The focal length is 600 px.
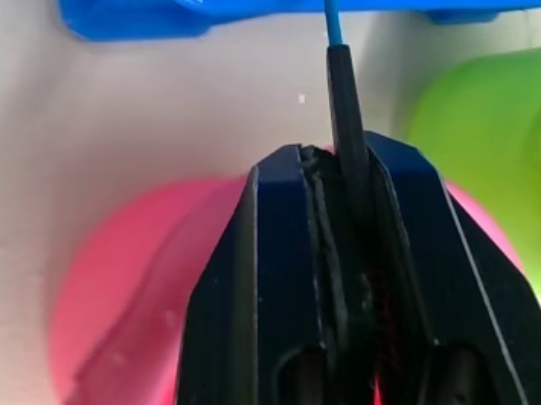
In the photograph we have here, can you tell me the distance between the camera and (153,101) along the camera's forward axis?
19.8cm

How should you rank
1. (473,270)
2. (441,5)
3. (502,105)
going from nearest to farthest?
1. (473,270)
2. (441,5)
3. (502,105)

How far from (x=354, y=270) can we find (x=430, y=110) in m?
0.191

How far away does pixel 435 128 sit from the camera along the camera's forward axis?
9.34 inches

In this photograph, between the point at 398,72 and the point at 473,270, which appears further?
the point at 398,72

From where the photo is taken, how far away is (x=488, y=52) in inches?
10.47

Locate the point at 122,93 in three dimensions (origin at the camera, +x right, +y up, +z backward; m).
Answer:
(-0.048, 0.035, -0.193)

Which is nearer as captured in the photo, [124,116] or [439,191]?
[439,191]

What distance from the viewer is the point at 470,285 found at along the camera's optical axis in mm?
61

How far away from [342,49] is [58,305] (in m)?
0.135

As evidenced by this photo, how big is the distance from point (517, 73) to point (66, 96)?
156mm

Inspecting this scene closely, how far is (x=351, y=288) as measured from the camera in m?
0.065

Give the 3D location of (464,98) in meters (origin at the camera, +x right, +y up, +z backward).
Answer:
(0.075, 0.041, -0.227)

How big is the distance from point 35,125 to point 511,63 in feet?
0.548

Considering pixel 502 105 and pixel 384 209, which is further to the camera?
pixel 502 105

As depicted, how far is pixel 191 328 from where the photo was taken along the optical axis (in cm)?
6.4

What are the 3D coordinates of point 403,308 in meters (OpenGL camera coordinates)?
(0.013, -0.011, -0.062)

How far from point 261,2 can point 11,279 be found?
0.118 m

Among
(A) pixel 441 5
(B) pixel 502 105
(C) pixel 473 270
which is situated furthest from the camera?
(B) pixel 502 105

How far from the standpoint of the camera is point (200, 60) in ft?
0.667

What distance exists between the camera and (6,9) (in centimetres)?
17.3

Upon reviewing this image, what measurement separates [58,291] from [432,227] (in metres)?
0.154

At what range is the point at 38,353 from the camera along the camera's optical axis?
19.2 cm
